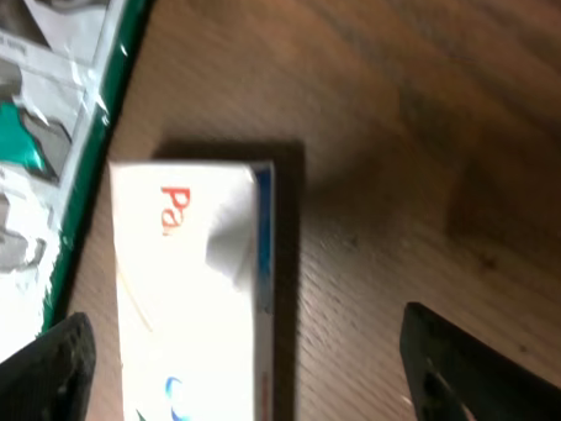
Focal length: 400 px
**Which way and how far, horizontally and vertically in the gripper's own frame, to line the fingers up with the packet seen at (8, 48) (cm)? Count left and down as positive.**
(8.5, -6.0)

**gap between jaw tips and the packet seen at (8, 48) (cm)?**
13.4

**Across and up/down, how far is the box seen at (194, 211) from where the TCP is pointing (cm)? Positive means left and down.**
(1.3, -1.8)

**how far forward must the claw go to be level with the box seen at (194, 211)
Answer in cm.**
3.5

